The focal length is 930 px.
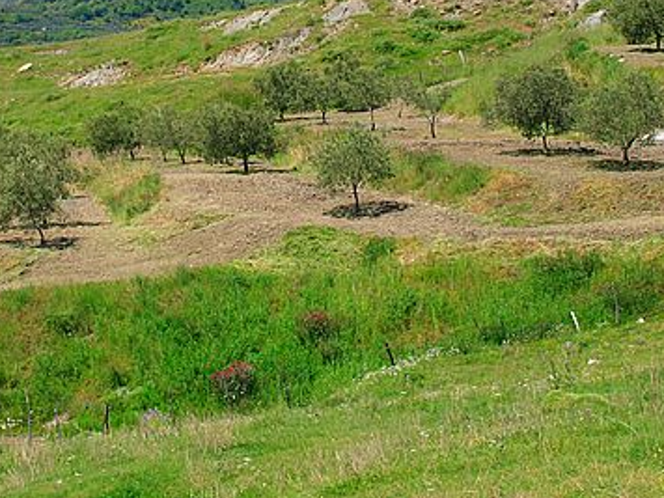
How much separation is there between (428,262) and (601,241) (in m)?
6.26

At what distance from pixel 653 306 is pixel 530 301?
384 cm

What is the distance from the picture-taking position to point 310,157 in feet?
178

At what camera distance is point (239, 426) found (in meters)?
25.4

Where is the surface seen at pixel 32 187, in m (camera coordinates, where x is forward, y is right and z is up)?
(44.89, -14.98, 3.05)

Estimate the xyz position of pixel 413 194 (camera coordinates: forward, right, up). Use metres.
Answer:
(47.46, 3.95, 2.77)

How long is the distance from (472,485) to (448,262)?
1990 cm

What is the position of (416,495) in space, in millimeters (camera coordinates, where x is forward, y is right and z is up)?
(16774, 1408, -4250)

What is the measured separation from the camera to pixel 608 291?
32.9 meters

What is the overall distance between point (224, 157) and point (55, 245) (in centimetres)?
1441

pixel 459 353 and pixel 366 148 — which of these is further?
pixel 366 148

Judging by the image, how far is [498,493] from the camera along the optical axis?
16.0 meters

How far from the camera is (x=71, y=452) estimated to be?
2491 centimetres

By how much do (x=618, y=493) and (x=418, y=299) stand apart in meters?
19.6

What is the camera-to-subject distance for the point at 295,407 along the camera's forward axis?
97.0ft

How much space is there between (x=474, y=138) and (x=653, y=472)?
4210 cm

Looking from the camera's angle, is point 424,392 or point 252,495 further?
point 424,392

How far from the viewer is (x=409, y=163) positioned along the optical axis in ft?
164

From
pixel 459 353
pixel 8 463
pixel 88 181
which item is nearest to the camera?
pixel 8 463

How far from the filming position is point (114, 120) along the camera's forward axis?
66052mm

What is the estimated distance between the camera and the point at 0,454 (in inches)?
1047

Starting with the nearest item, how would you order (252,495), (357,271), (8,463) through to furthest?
(252,495) → (8,463) → (357,271)
